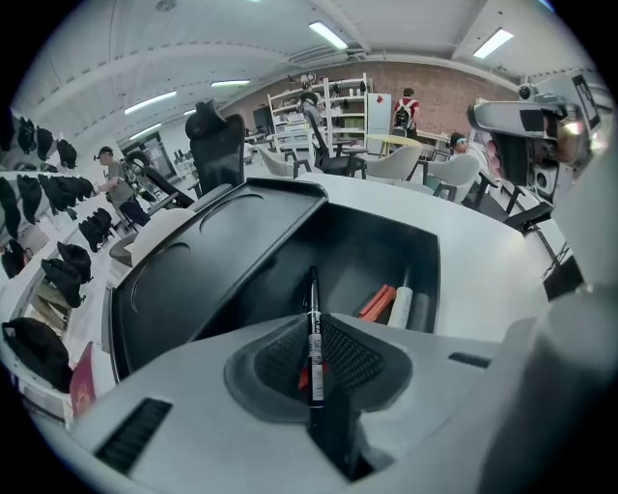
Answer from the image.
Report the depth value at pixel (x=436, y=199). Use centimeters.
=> It's 25.4cm away.
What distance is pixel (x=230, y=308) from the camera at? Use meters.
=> The camera is 0.084m from pixel (x=230, y=308).
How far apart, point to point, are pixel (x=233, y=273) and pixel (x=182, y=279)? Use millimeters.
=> 48mm or so.
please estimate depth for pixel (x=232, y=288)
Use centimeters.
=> Around 8.5cm.
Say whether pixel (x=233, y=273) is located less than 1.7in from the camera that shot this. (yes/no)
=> no
